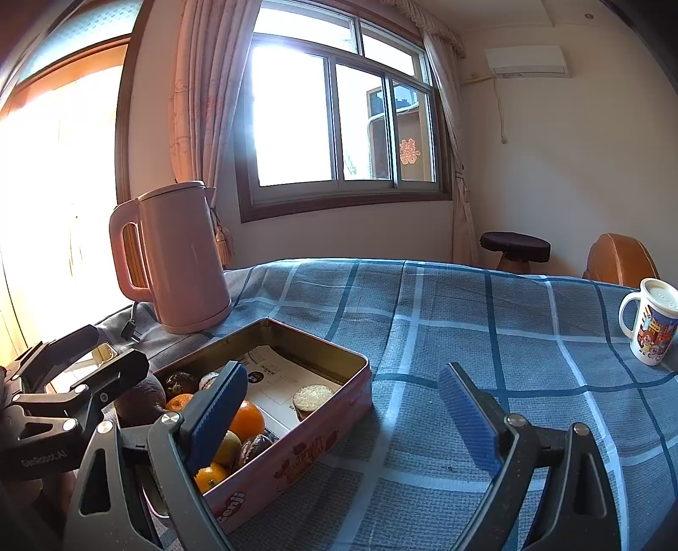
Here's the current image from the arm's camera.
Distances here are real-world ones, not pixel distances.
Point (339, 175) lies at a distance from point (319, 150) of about 191 millimeters.
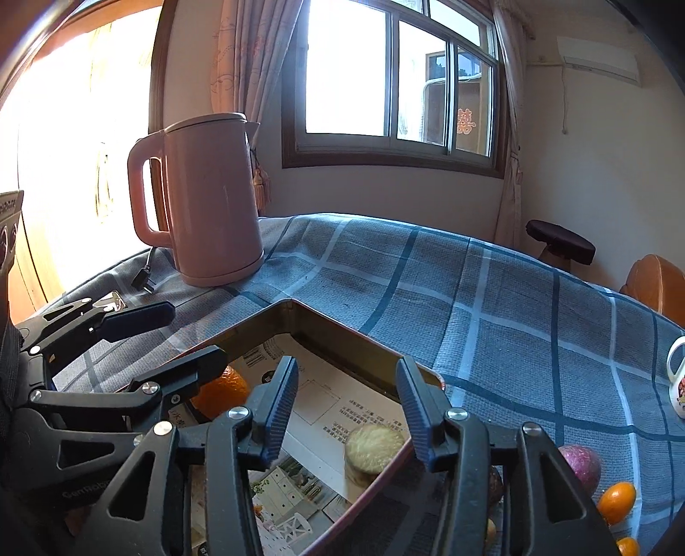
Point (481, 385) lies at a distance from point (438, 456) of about 153 millimeters.
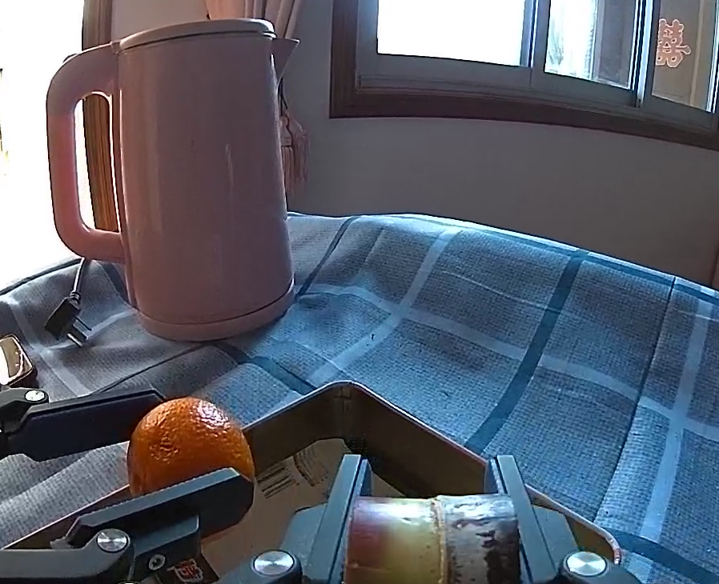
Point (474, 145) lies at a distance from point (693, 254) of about 1312 millimeters.
